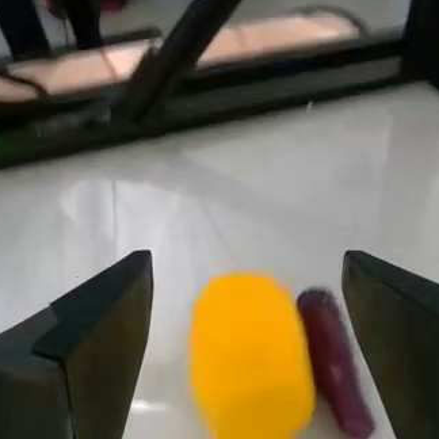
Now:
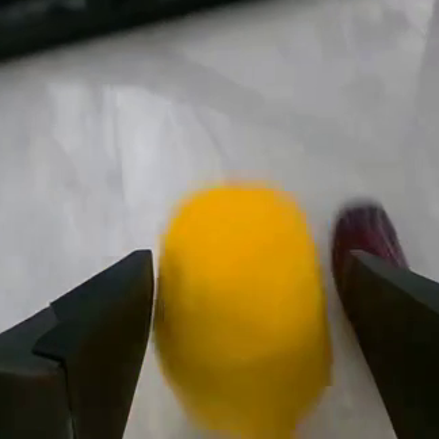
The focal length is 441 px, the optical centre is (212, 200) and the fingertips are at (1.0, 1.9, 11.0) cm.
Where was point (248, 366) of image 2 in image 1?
[245, 398]
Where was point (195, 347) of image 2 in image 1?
[198, 390]
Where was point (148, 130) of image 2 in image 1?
[158, 219]
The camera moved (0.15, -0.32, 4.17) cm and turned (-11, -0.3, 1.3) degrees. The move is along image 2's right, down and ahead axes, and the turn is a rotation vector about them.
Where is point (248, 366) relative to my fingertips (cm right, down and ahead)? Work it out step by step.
In image 1: (245, 398)
Lens distortion: small
Corrected for the turn = (245, 398) rotated by (11, 0.3, -1.3) degrees = (248, 303)
Disparity in y = 303 - 366 = -63 px
Pixels from centre = 303 - 200 = 103 px
Depth = (focal length * move down - pixels from centre * move ahead) / disparity = (441 * (-0.32) - 103 * 4.17) / (-63) = (-141.12 - 429.51) / (-63) = -570.63 / (-63) = 9.1 cm
Right of the camera = (x - centre x) * depth / focal length = (248 - 212) * 9.1 / 441 = 0.7 cm
Down from the camera = (y - centre y) * depth / focal length = (366 - 200) * 9.1 / 441 = 3.4 cm
Offset = (right, down, depth) - fingertips = (0.7, 3.4, 9.1) - (1.0, 1.9, 11.0) = (-0.3, 1.5, -1.9) cm
If I closed now, would that point be between the fingertips? yes
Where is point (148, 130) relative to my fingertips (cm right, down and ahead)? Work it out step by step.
In image 1: (158, 219)
Lens distortion: small, but there's too little parallax to triangulate reliably
Estimated depth ~ 17.3 cm
Right of the camera = (x - centre x) * depth / focal length = (148 - 212) * 17.3 / 441 = -2.5 cm
Down from the camera = (y - centre y) * depth / focal length = (130 - 200) * 17.3 / 441 = -2.7 cm
Offset = (right, down, depth) - fingertips = (-2.5, -2.7, 17.3) - (1.0, 1.9, 11.0) = (-3.5, -4.6, 6.3) cm
If I closed now, would that point be between the fingertips? no
